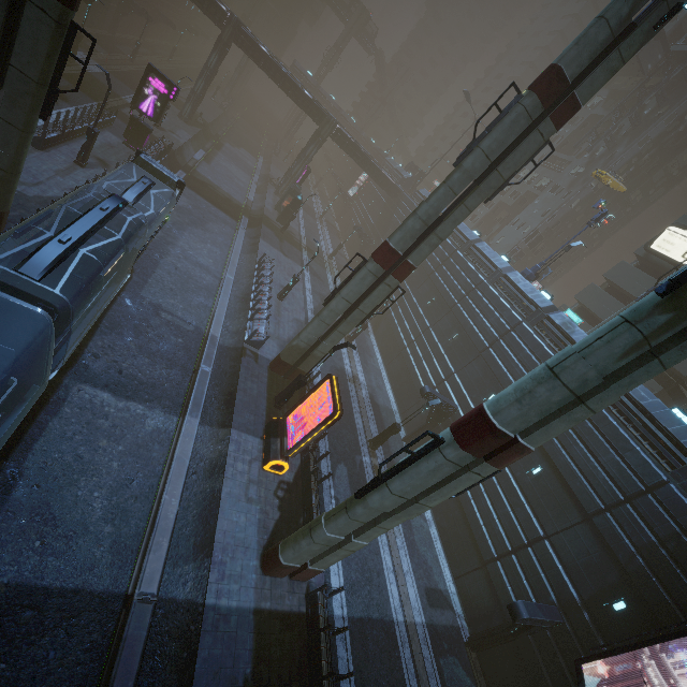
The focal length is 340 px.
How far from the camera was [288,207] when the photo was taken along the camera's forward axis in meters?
39.4

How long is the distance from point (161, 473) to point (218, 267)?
17342 millimetres

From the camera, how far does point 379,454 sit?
22984 mm

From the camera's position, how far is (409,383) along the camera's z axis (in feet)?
98.2

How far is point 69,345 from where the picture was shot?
36.4 ft

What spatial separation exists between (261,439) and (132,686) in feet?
29.8

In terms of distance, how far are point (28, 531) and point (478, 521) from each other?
2035 centimetres

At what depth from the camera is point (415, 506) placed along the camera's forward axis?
10.7 meters

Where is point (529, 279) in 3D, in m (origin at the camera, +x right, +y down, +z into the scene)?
(14.85, -5.09, 27.39)

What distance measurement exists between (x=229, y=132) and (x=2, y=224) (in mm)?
52680

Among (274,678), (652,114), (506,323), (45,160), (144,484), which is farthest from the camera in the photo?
(652,114)

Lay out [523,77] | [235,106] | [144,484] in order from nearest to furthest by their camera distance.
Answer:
1. [144,484]
2. [523,77]
3. [235,106]

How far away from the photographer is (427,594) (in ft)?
57.8

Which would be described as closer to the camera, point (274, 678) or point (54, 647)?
point (54, 647)

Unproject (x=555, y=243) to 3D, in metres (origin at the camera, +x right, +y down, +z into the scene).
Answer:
(30.69, -14.53, 49.72)

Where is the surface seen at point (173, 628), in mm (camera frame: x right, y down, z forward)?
(-5197, 8705, 10492)

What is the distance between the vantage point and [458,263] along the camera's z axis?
105ft

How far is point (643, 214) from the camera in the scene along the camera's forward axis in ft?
224

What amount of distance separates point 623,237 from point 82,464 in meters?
91.1

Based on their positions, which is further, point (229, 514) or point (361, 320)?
point (361, 320)

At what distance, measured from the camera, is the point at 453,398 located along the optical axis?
25.4m

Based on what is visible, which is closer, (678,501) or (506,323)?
(678,501)

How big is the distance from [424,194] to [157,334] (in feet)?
125
